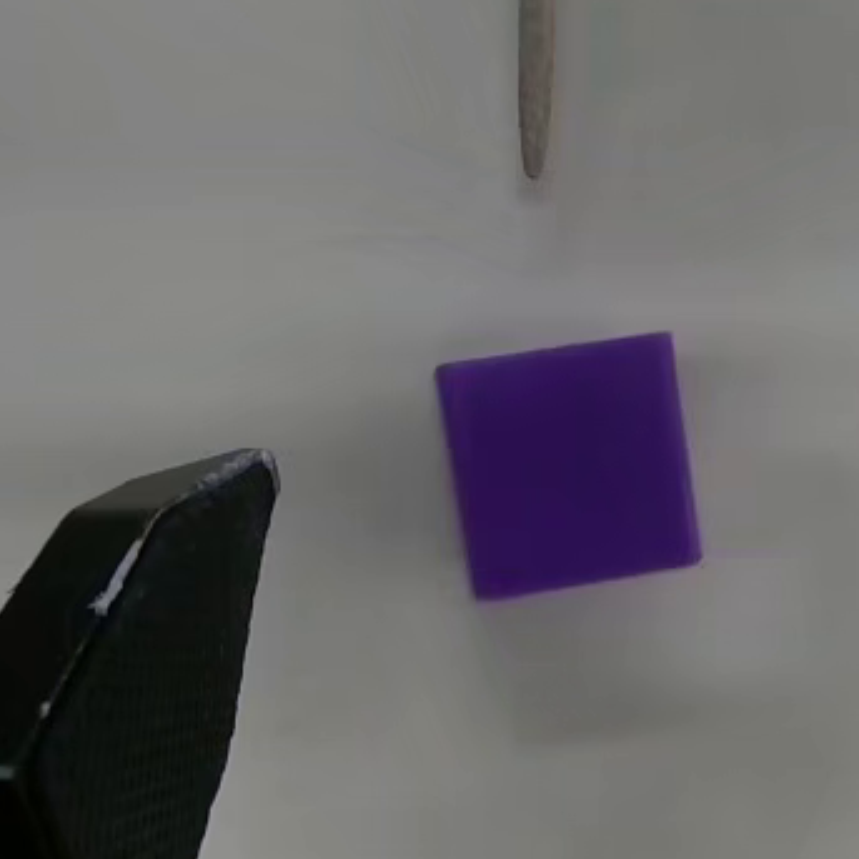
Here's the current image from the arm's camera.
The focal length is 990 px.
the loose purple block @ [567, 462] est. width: 2.9 cm
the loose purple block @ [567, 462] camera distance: 11.8 cm
